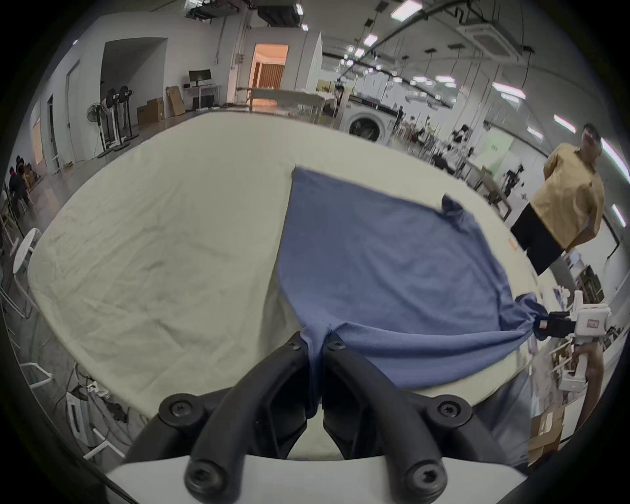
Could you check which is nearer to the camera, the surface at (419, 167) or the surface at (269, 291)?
the surface at (269, 291)

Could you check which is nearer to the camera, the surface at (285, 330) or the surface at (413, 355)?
the surface at (413, 355)

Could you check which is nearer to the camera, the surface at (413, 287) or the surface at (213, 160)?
the surface at (413, 287)

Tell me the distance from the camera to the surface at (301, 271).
0.234 m

